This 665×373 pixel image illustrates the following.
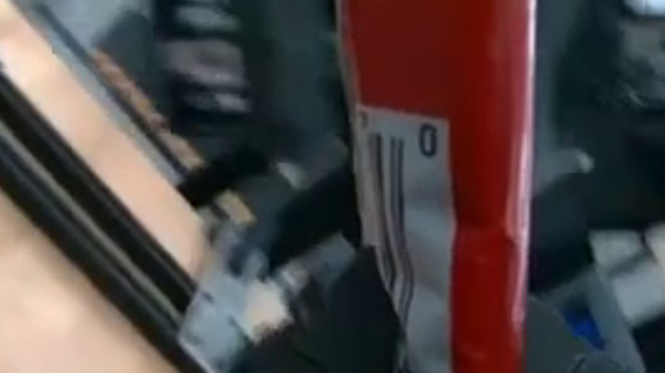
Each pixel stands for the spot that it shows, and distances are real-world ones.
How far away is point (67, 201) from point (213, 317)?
0.511 feet

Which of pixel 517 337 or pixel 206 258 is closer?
pixel 517 337

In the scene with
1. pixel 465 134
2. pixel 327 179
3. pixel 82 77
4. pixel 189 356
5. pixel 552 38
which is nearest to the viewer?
pixel 465 134

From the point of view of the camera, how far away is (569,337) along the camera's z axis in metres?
0.08

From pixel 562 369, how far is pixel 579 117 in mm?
173

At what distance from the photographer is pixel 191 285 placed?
672 mm

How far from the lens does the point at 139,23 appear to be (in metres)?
0.26

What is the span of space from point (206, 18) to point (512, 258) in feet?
0.64

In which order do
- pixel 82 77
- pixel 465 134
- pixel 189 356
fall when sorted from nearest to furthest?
pixel 465 134 < pixel 189 356 < pixel 82 77

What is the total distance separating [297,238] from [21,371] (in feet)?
1.17

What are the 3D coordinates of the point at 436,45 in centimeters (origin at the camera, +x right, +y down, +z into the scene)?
(0.8, -1.1, 6.4)

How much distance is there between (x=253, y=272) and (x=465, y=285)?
2.275 ft

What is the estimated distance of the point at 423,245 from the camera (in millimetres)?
68

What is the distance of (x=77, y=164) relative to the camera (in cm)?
62.9

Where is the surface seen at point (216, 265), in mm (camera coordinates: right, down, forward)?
(-103, 70, 715)

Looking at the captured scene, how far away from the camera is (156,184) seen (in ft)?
2.41

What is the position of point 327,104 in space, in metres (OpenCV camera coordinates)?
(-0.001, -0.024, 0.232)

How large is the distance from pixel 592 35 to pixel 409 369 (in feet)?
0.57

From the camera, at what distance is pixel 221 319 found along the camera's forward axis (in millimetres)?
677

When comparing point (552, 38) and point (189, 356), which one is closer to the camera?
point (552, 38)

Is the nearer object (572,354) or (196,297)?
(572,354)

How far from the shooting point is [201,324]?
0.65m

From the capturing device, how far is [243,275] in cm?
73.8
